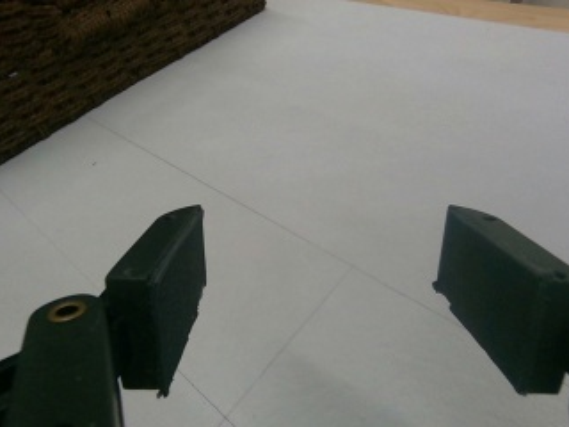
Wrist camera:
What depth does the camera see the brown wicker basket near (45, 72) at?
31.0 cm
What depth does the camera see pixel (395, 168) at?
24.5 cm
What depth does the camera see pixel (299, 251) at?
21.2 cm
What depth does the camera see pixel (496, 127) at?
25.7 cm
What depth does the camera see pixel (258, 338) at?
18.1 cm
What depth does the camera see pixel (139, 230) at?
24.1 cm
